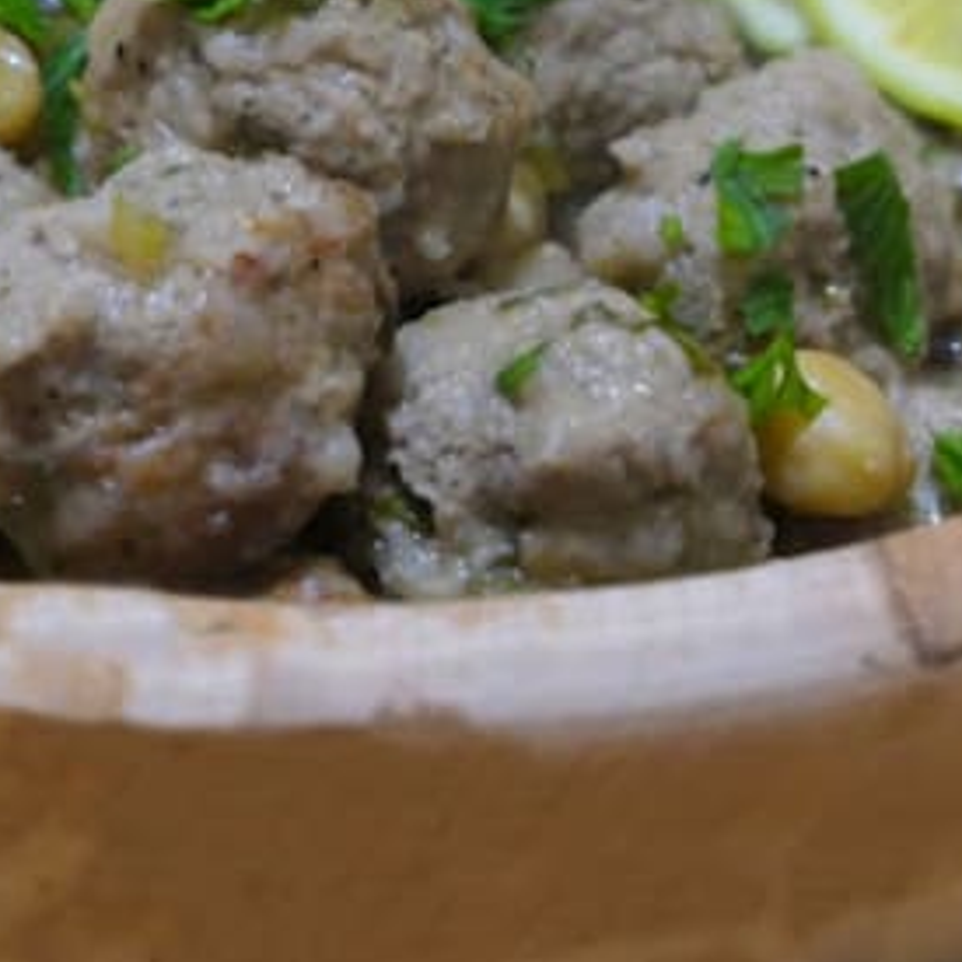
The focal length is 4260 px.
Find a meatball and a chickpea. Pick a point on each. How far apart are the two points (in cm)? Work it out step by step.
Meatball: at (162, 369), depth ≈ 30.7 cm
Chickpea: at (837, 446), depth ≈ 32.3 cm
Offset in the image plane ≈ 5.2 cm
Depth offset = 32.3 − 30.7 = 1.6 cm
Distance = √(offset in the image plane² + depth offset²) = √(5.2² + 1.6²) = 5.4 cm
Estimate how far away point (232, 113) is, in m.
0.324
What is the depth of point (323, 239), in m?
0.310
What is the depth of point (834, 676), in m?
0.288
